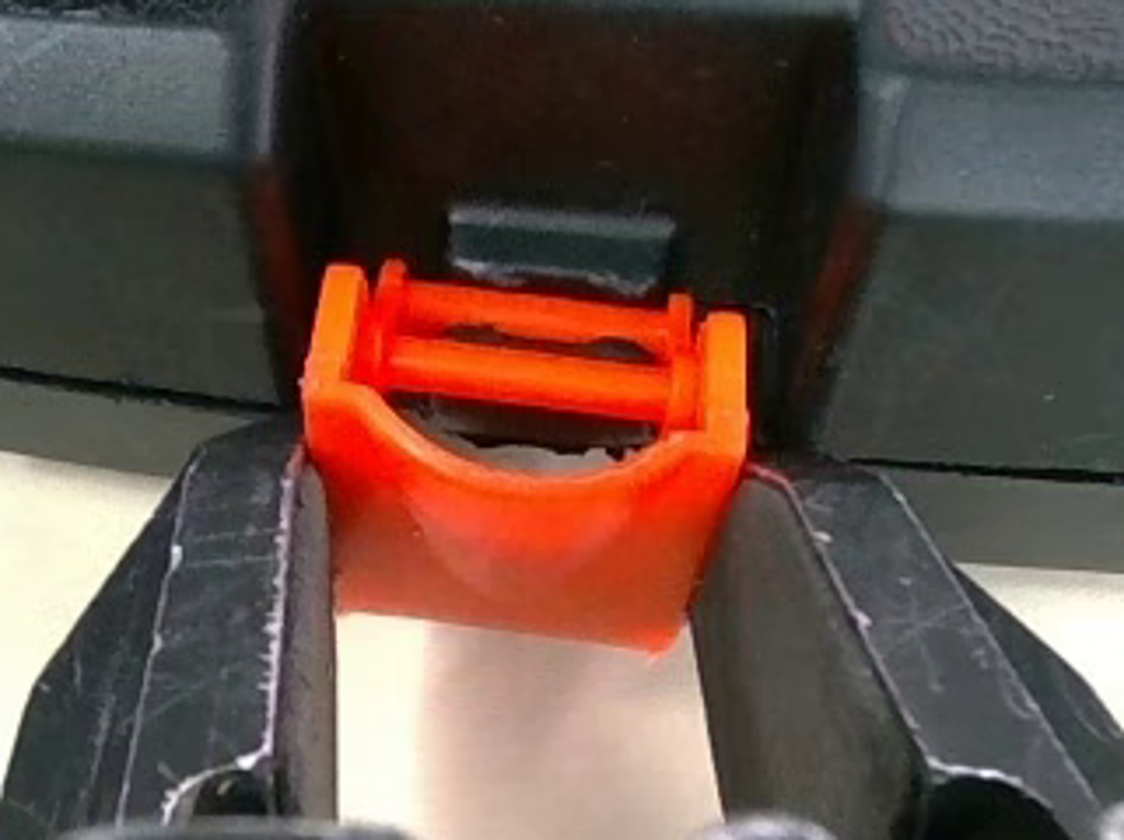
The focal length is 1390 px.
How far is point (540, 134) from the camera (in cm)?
9.2
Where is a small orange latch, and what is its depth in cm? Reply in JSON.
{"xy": [442, 537], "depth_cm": 9.4}
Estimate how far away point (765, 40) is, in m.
0.084
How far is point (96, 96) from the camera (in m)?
0.084
